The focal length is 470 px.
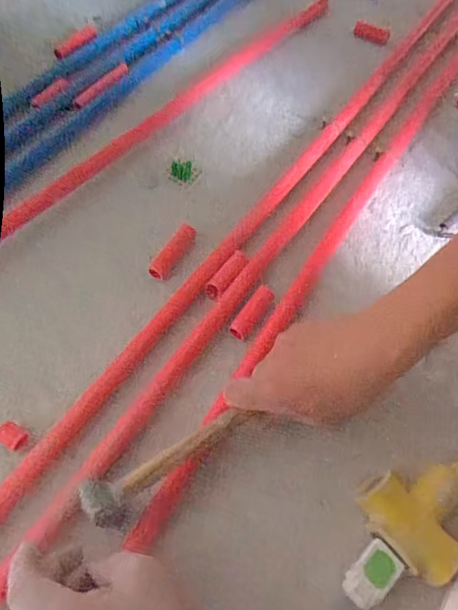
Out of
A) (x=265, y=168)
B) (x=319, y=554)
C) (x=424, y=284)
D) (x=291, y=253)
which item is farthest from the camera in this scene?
(x=265, y=168)

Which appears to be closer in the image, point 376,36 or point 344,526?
point 344,526

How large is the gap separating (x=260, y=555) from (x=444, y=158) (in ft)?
1.751

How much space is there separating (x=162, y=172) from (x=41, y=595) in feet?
1.518

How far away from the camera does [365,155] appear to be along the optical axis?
607 mm

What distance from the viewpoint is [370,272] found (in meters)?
0.538

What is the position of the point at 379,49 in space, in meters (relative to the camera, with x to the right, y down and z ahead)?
(0.241, -0.409, 0.739)

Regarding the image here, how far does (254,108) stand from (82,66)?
0.272 m

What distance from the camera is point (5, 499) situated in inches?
16.06

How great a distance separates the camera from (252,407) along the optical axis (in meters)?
0.390

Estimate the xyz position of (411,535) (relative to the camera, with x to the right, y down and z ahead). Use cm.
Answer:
(14.6, 18.4, 37.6)

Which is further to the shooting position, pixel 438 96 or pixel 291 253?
pixel 438 96

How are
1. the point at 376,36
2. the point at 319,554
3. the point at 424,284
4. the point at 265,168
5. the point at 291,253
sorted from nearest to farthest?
the point at 424,284, the point at 319,554, the point at 291,253, the point at 265,168, the point at 376,36

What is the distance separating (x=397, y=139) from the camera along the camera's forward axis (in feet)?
2.054

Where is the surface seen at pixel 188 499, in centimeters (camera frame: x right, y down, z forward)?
(-3.5, 17.2, 41.9)

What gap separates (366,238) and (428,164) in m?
0.159

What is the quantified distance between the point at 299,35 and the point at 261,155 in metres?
0.244

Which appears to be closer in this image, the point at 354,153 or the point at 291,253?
the point at 291,253

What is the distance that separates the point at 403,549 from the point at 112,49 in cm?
72.0

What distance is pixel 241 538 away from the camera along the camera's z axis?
0.412 m

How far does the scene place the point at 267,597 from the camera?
39.1 cm

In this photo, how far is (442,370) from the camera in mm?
490

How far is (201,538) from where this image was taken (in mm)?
408
